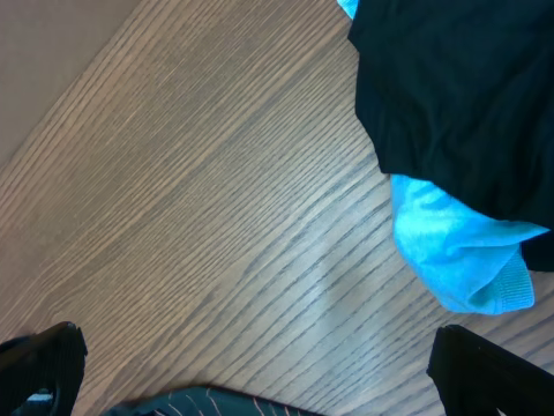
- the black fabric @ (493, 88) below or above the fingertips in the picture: above
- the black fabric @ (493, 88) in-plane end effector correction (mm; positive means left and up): -124, 46
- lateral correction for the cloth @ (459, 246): right
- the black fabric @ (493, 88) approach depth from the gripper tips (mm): 134
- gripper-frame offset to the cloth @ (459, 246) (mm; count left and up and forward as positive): -114, -37, 111
